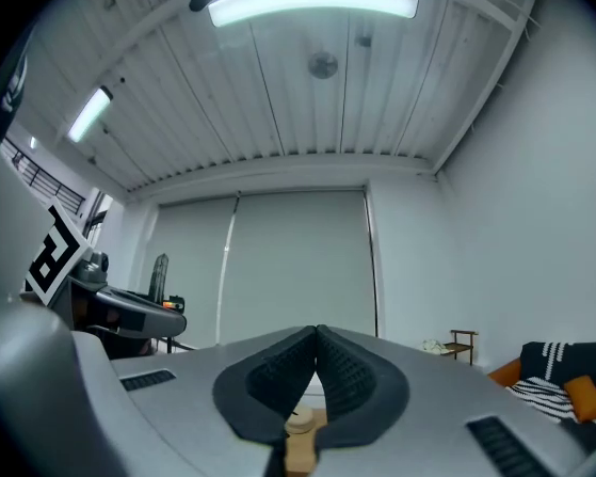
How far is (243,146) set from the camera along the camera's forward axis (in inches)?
80.13

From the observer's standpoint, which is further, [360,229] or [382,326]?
[360,229]

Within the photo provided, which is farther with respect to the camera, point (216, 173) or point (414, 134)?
point (216, 173)

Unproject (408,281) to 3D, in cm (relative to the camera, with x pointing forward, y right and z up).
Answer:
(140.5, 113.5, -44.0)

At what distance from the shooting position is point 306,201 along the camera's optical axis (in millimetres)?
2191

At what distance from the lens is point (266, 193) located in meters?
2.355

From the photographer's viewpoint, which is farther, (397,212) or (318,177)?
(318,177)

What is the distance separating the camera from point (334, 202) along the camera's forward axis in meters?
2.121

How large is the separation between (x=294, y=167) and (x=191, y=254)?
1.929m

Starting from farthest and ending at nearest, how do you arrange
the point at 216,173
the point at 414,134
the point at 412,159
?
the point at 216,173 → the point at 412,159 → the point at 414,134

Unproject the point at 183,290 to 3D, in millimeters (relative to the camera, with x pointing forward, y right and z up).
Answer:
(2010, -1626, -719)

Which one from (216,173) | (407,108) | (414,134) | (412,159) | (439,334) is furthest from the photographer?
(216,173)

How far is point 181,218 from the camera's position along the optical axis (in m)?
2.493

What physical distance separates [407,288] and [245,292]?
1.817 metres

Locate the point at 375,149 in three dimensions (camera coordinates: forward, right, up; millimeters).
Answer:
(1907, 1039, 1229)

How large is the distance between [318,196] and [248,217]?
1.008 m

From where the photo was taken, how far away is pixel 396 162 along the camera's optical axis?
186.9 centimetres

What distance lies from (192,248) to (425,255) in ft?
10.137

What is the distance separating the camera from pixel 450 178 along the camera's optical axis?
1559 millimetres

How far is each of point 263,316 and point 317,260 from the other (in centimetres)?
89.1

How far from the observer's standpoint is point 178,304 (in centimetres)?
116.2

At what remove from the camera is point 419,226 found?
159.6 cm

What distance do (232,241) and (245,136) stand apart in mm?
1392
